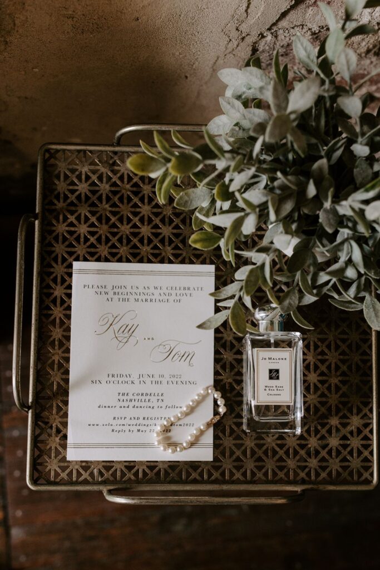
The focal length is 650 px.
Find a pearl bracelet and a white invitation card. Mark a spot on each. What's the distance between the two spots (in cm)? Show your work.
Pearl bracelet: at (182, 416), depth ≈ 58.6 cm
White invitation card: at (139, 359), depth ≈ 58.8 cm
Gap in the image plane ≈ 6.4 cm
Depth gap = 58.8 - 58.6 = 0.2 cm
Total distance = √(gap in the image plane² + depth gap²) = √(6.4² + 0.2²) = 6.4 cm
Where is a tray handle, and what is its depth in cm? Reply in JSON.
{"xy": [204, 499], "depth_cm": 56.1}
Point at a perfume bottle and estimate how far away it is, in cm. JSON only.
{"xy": [273, 376], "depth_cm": 57.2}
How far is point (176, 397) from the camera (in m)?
0.589
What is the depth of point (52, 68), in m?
0.611
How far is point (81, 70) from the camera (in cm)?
61.5
